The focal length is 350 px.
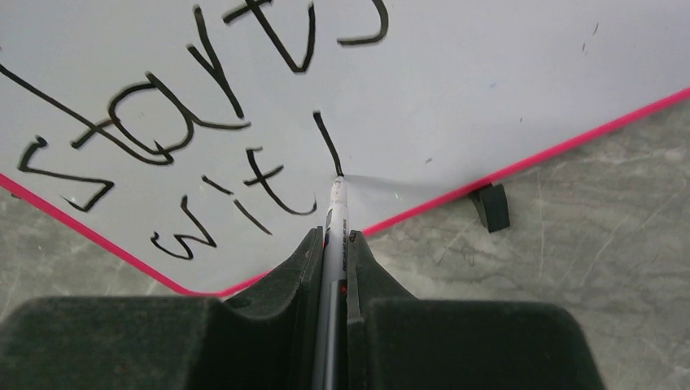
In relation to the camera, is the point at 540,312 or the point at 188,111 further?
the point at 188,111

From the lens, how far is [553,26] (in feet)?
0.504

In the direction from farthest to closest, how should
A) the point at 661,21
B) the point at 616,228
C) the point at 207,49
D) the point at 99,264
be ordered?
the point at 99,264
the point at 616,228
the point at 661,21
the point at 207,49

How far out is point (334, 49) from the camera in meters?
0.146

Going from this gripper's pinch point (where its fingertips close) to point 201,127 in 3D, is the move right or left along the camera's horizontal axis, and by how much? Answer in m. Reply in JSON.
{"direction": "left", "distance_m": 0.063}

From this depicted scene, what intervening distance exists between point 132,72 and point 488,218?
18.9cm

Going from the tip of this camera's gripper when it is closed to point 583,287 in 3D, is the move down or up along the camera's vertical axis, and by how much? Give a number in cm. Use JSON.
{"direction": "down", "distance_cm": 3.8}

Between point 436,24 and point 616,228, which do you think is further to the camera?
point 616,228

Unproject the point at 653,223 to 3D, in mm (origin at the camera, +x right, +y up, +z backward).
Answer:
(177, -18, -205)

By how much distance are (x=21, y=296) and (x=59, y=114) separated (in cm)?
28.3

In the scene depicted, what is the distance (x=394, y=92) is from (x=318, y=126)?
39 millimetres

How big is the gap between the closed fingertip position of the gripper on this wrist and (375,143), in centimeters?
5.7

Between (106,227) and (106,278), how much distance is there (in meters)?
0.142

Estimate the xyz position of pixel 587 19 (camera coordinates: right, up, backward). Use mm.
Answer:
(104, 77, -154)

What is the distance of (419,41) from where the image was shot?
15.0cm

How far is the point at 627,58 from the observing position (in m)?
0.168

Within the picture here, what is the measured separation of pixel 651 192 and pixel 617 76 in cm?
8.0

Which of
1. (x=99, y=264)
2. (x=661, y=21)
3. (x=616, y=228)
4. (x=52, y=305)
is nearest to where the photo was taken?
(x=52, y=305)

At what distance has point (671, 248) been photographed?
202 mm

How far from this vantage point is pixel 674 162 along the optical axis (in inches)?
8.02

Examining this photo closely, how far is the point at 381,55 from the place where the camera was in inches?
5.95

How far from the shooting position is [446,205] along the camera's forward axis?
0.234 meters

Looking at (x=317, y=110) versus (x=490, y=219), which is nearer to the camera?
(x=317, y=110)

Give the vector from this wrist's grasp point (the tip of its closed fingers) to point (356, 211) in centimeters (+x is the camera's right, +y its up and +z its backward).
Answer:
(0.9, 0.8, -6.1)

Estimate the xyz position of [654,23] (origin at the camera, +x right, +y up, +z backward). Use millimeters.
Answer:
(139, 78, -160)

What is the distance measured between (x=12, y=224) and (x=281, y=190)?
0.316 metres

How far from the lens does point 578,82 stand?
173 millimetres
